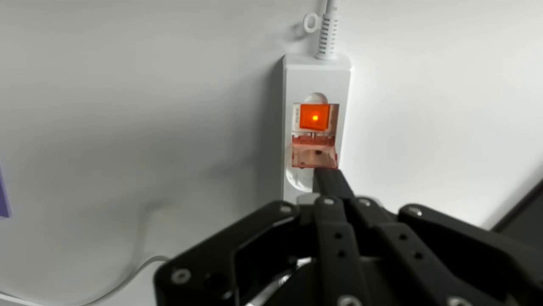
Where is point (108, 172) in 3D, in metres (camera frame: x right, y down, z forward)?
(-0.165, 0.018, 0.312)

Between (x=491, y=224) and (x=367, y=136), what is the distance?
0.554 ft

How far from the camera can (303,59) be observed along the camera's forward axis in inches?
8.78

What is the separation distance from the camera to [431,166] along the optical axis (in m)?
0.287

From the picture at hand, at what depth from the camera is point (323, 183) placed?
5.82 inches

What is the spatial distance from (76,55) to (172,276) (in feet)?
0.798

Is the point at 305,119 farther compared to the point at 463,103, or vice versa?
the point at 463,103

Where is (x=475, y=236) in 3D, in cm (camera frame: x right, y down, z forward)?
(6.9, 2.8, 10.6)

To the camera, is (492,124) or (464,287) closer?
(464,287)

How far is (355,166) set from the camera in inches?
11.48

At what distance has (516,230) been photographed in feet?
1.009

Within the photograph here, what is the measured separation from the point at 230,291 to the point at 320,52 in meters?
0.179

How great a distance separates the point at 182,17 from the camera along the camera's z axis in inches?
9.20

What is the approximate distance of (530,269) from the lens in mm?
91

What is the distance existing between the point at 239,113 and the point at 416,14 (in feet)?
0.508

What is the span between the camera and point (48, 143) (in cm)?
29.9
